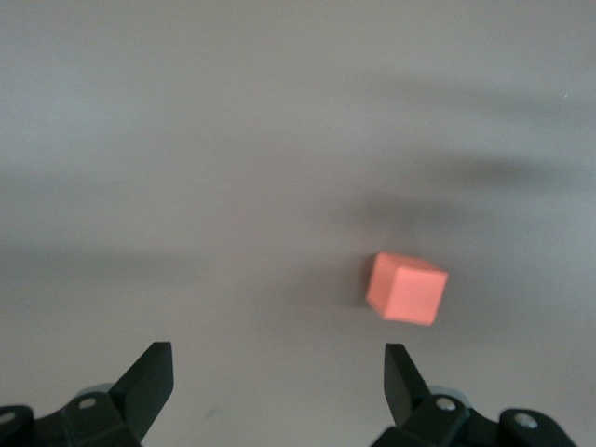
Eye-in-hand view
The surface at x=287, y=152 is how far from the surface at x=284, y=372, in millimeters? Digits only.
273
What is the distance between the camera and the surface at x=136, y=128, in millimeters? Digits only.
380
Would you say the surface at x=241, y=122 sits under 600 mm away from the camera? Answer yes or no.
Yes
Which one's further back, the surface at x=284, y=372 or the surface at x=252, y=32?
surface at x=284, y=372
